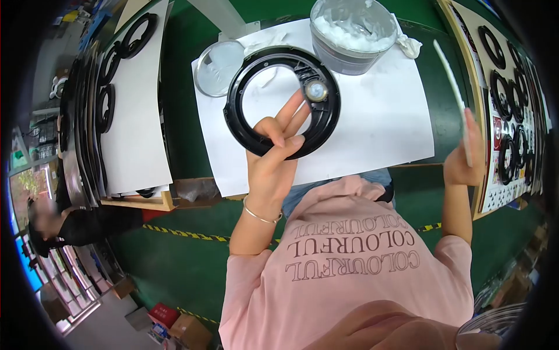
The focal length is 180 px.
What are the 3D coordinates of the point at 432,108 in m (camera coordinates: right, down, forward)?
(0.306, -0.137, 0.255)

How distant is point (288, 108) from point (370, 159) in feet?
0.626

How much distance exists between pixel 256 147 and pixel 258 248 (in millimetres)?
206

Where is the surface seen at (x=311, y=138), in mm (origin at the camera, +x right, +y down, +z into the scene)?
(32, -42, 203)

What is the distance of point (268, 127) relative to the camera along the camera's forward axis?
0.191 metres

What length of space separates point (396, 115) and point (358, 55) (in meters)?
0.151

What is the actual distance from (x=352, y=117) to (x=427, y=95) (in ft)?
0.612

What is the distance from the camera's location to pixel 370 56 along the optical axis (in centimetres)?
18.6

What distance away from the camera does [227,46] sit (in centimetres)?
29.6

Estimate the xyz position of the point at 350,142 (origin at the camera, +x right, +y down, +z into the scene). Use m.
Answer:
(0.121, -0.058, 0.308)

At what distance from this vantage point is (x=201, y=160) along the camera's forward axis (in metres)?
0.377

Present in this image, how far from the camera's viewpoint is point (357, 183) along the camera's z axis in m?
0.384

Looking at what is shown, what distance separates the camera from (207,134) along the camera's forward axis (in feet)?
1.158

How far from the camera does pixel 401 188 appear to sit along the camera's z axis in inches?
37.44

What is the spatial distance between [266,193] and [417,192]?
48.50 inches

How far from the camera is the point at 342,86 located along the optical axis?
285 mm

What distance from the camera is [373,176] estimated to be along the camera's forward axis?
434 millimetres
